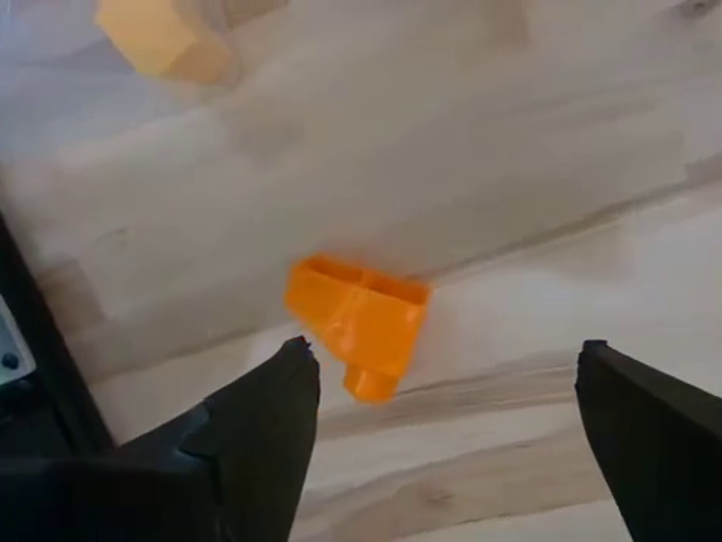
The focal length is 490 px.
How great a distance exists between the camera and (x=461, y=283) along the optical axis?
237 mm

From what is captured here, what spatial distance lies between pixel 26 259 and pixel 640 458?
1.076ft

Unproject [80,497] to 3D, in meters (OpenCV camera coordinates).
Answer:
(-0.022, 0.018, 0.040)

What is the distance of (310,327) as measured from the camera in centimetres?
22.6

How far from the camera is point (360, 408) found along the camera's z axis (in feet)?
0.87

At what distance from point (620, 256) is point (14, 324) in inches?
12.64

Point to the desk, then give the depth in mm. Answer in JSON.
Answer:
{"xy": [643, 196], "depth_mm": 208}

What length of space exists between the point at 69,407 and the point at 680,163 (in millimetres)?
346

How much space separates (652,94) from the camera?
7.83 inches

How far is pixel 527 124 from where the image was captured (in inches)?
8.44

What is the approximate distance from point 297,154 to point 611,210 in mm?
151

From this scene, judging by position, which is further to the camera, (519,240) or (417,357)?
(417,357)

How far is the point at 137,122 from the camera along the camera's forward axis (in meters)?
0.26

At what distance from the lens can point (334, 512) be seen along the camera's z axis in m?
0.28

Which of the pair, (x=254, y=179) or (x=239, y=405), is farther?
(x=254, y=179)

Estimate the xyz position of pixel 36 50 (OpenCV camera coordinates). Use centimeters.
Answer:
(-16.7, -11.4, 26.7)

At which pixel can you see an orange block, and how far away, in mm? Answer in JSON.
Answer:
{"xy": [360, 322], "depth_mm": 221}

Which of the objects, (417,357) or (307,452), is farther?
(417,357)

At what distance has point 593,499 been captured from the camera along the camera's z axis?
0.24m
